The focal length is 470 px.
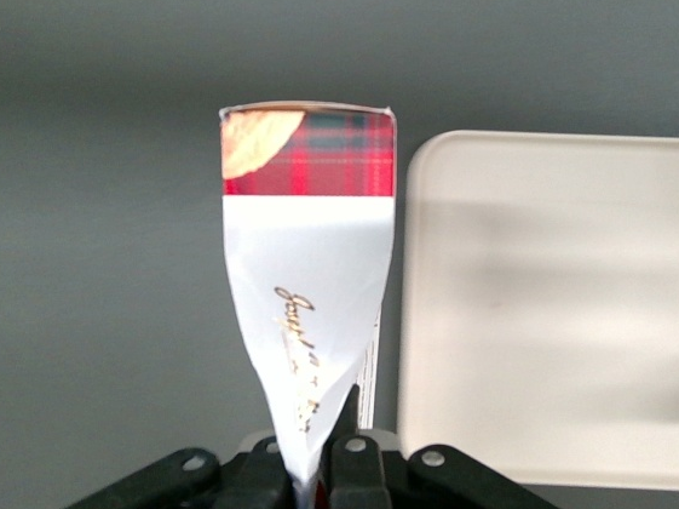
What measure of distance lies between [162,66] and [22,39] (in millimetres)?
106

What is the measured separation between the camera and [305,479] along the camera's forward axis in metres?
0.111

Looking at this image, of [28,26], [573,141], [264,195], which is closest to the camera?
[264,195]

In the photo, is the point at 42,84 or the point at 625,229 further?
the point at 42,84

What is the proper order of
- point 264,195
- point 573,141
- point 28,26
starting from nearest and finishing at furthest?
point 264,195
point 573,141
point 28,26

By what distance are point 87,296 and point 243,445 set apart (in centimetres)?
29.7

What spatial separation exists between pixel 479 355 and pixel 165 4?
350mm

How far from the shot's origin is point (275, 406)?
0.364ft

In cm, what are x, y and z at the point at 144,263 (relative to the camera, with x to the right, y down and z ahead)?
(-14.9, 0.7, 36.5)

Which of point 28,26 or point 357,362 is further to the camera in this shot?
point 28,26

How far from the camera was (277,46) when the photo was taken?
1.131 feet

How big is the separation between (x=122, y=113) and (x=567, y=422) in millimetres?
410

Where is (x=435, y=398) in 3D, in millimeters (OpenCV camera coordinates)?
(73, 110, 356)

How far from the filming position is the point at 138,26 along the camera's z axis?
0.350 m

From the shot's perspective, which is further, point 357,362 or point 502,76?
point 502,76

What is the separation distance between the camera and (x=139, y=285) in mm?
367

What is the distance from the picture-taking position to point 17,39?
0.356 m

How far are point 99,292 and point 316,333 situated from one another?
1.035 ft

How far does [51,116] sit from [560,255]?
39.5 cm

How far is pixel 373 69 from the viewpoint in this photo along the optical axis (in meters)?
0.342

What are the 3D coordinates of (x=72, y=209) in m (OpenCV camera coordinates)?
(-0.204, -0.035, 0.365)

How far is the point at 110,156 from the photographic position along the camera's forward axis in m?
0.359

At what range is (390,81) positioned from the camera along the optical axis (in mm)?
342
